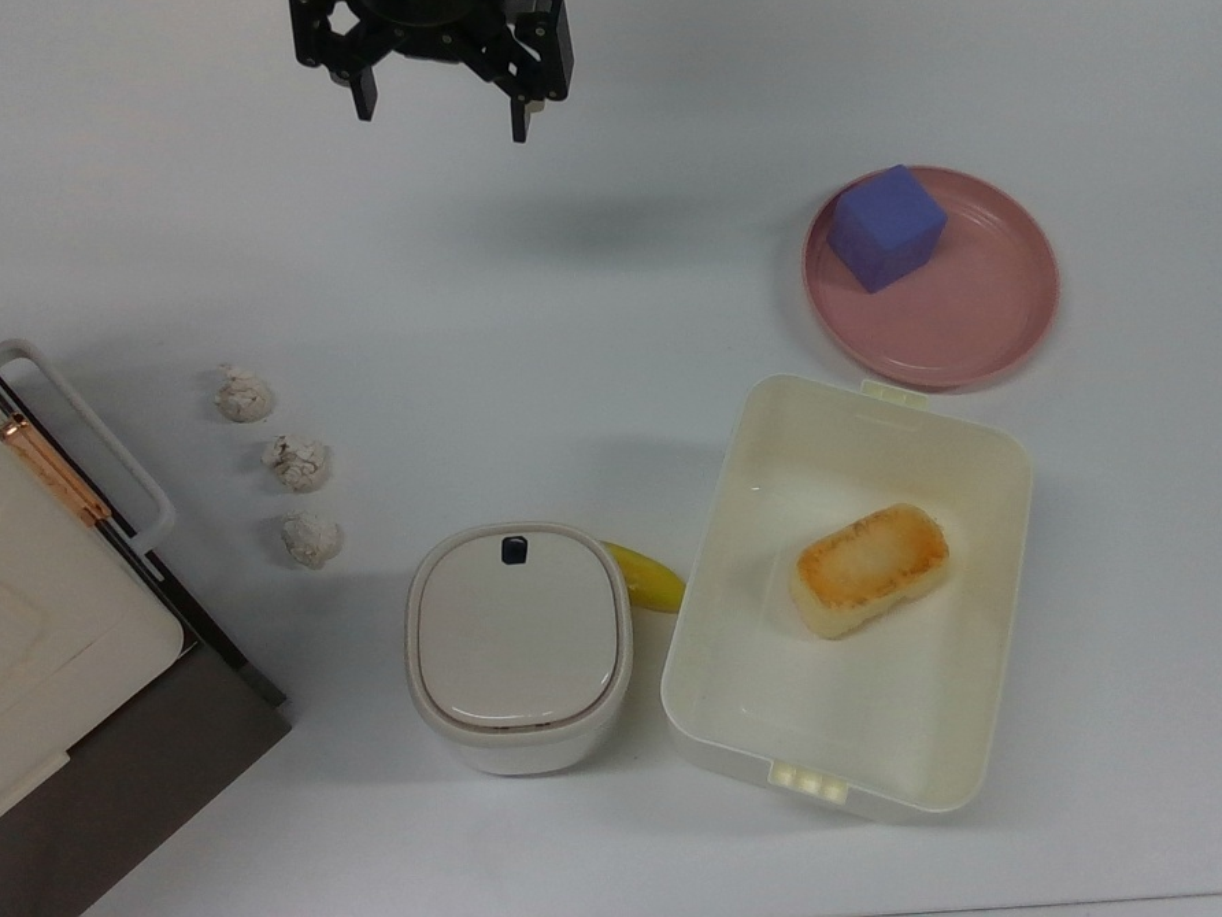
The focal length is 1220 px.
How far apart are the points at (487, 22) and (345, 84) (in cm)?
11.4
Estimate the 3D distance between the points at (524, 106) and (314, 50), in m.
0.120
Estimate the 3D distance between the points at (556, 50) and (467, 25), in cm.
5.0
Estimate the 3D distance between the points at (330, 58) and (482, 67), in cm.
9.4
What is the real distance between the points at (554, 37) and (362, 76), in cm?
12.5
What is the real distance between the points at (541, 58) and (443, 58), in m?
0.057
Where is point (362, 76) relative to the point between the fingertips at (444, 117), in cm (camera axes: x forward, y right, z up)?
-3.1, -4.3, 1.6
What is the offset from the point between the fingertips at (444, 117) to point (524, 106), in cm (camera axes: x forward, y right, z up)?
-3.1, 5.1, -0.1
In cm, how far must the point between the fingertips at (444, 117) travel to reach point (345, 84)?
6.0
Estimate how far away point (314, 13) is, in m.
0.653
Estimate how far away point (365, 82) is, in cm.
71.0
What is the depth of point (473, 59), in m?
0.661
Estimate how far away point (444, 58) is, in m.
0.672
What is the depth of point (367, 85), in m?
0.719
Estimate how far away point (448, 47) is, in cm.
65.1
